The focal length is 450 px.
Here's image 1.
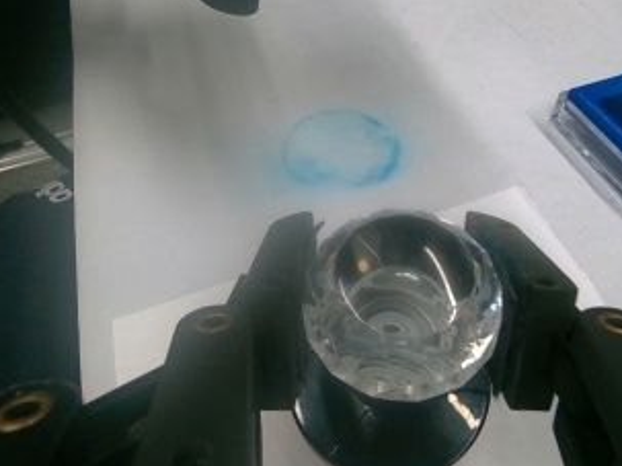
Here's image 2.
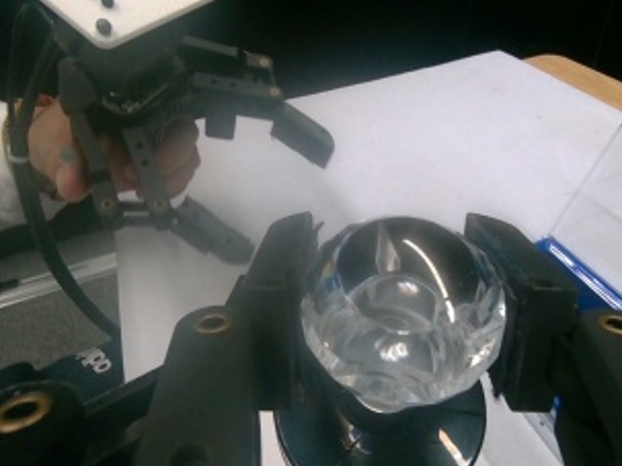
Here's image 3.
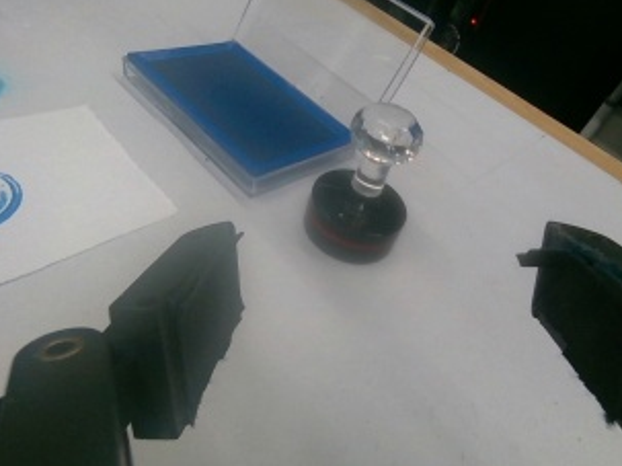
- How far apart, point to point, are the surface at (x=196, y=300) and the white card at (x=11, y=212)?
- 17.6 cm.
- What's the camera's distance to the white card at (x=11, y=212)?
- 21.0 cm.
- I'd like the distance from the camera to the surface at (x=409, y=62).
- 27.3 cm.
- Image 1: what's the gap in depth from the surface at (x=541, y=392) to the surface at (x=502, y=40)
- 14.1 cm.
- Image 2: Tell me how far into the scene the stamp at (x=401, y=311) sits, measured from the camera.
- 7.9 cm.
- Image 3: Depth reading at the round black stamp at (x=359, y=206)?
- 22.7 cm.
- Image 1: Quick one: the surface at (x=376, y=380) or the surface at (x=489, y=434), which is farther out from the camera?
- The surface at (x=489, y=434).
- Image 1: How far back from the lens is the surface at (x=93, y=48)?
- 24.2 cm.
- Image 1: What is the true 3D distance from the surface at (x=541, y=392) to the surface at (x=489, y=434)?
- 5.1 cm.
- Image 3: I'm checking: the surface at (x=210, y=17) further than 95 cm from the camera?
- No.
